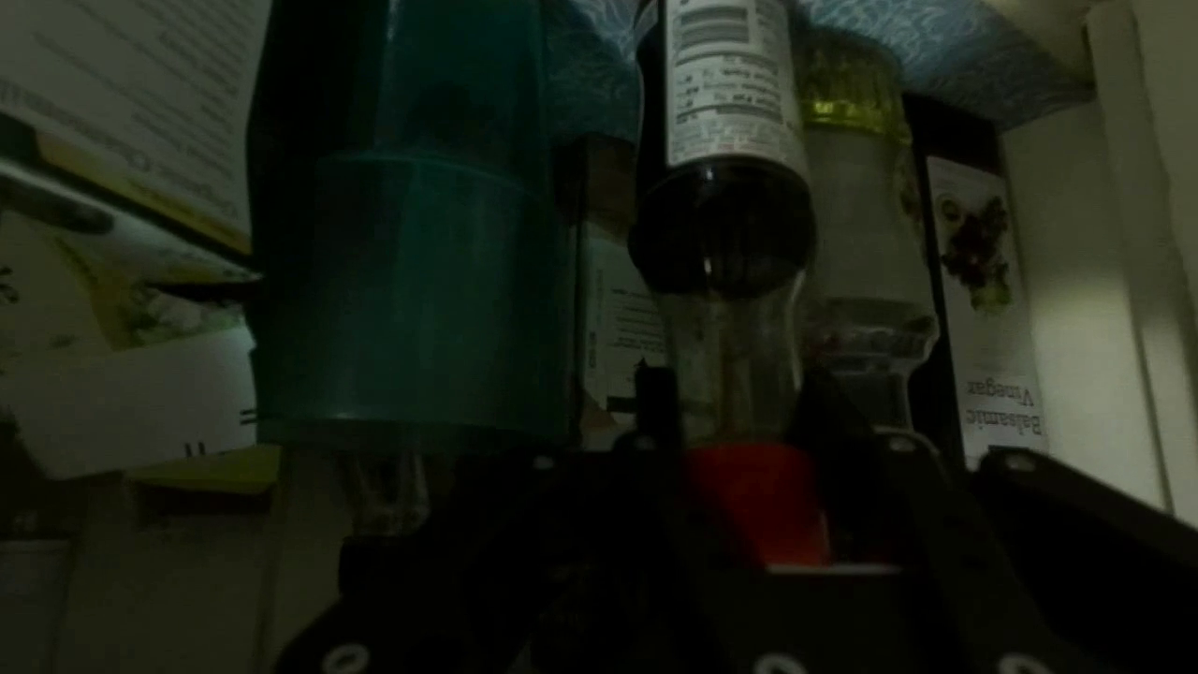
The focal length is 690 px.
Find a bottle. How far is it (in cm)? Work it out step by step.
Position in the image: (722, 235)
Edge pixels: (635, 222), (813, 222)
Apparent size = 813 − 635 = 178 px
Real size ≈ 4.5 cm
Depth = focal length × real size / apparent size = 690 × 4.5 / 178 = 17.4 cm
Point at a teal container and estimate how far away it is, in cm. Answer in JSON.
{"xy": [414, 307], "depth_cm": 14.7}
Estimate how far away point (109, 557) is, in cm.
28.2
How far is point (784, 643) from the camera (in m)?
0.07
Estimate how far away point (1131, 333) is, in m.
0.23
